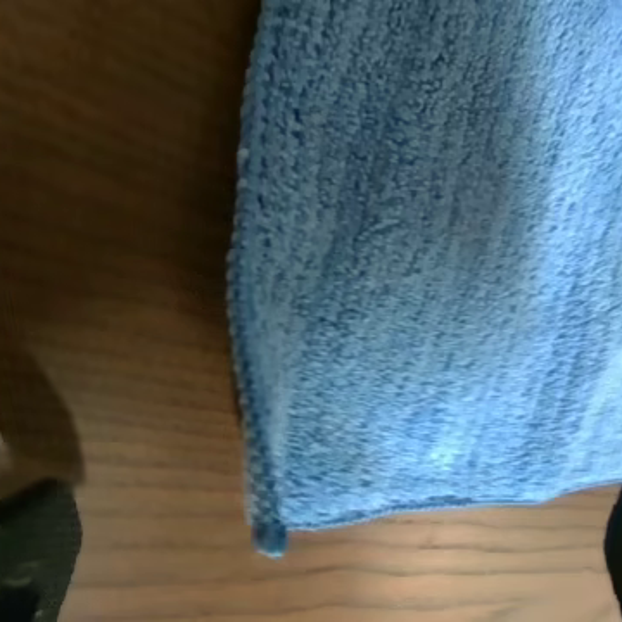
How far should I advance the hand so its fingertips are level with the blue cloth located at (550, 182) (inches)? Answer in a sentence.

The blue cloth located at (550, 182) lies ahead of the gripper tips, along the gripper axis, by 3 in.

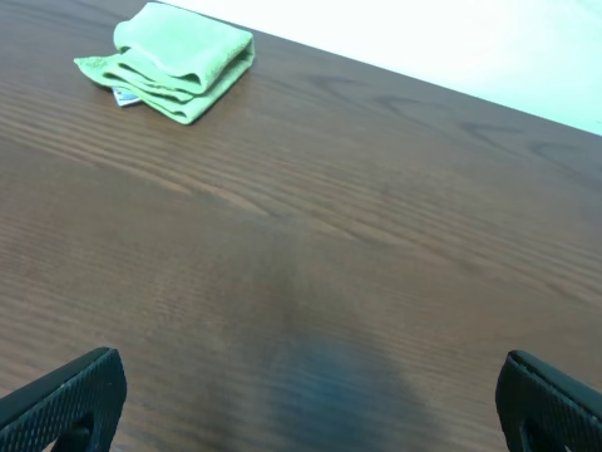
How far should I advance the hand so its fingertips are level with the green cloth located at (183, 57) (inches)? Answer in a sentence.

The green cloth located at (183, 57) lies ahead of the gripper tips, along the gripper axis, by 14 in.

